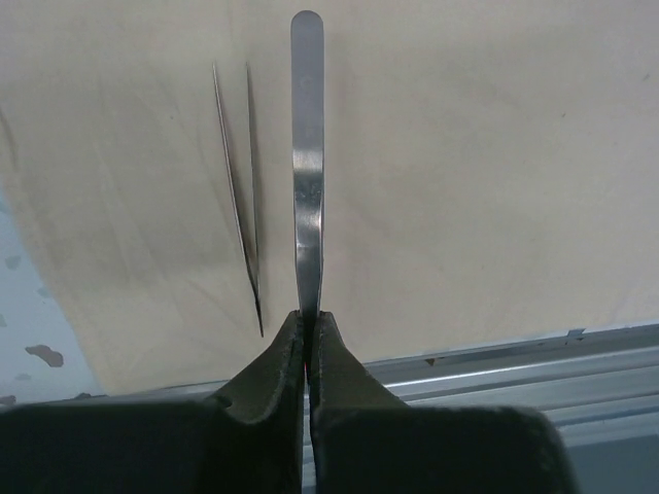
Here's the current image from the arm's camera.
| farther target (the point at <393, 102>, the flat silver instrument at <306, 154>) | The point at <393, 102>. |
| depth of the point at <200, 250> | 194 mm. |
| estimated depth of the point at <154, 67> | 155 mm. |
